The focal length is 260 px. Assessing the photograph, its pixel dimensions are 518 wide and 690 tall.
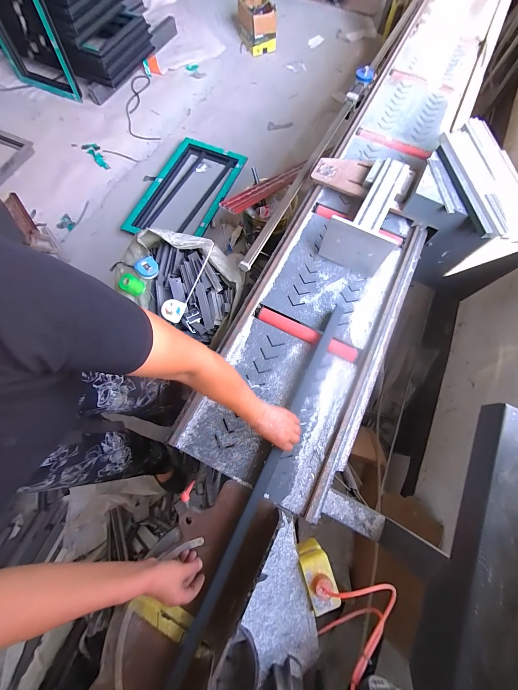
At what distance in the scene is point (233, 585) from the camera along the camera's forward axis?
0.577 meters

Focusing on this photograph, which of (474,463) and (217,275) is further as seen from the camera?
(217,275)

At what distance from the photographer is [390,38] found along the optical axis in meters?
1.343

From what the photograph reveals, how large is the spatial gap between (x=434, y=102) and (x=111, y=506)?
2249 mm

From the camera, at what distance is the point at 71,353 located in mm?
220

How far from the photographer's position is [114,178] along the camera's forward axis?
6.293ft

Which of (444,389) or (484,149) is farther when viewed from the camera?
(444,389)

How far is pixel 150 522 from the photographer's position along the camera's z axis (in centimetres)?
117.9

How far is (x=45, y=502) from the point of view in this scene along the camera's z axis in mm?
1172

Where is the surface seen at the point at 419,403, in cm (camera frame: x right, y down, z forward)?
(77.4, 28.3, 127.4)

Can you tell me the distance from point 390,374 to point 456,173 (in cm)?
93.3

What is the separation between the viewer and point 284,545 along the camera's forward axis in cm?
58.9

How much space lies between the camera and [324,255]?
0.841 meters

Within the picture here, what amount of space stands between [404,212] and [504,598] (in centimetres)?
97.0

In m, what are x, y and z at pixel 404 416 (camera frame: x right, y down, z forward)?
(0.714, 0.348, 1.291)

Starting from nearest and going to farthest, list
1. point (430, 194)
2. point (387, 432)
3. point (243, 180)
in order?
point (430, 194), point (387, 432), point (243, 180)

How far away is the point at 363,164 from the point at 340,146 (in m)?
0.169

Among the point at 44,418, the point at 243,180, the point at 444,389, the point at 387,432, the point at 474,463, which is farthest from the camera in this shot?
the point at 243,180

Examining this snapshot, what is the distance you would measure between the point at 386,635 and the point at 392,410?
865 millimetres

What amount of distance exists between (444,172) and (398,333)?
842 mm

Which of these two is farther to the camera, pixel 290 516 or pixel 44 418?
pixel 290 516

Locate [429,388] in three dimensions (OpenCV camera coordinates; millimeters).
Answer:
(817, 210, 1265)

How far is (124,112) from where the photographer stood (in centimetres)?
200.8
